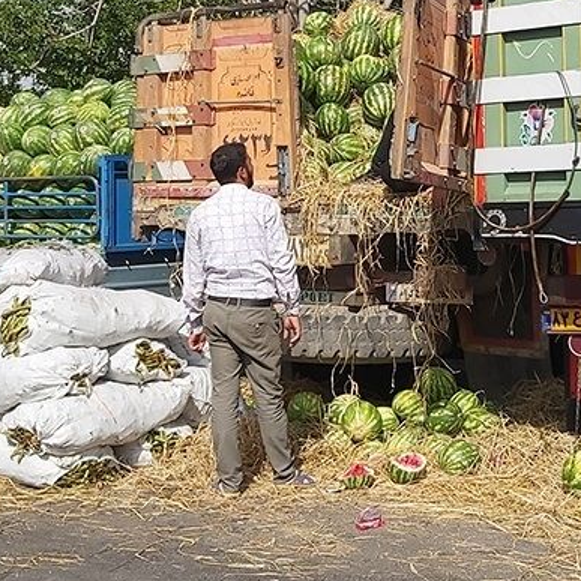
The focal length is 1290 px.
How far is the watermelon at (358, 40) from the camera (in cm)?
923.4
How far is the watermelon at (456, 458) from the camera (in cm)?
716.8
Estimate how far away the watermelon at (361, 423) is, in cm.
763.7
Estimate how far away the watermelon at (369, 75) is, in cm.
907.0
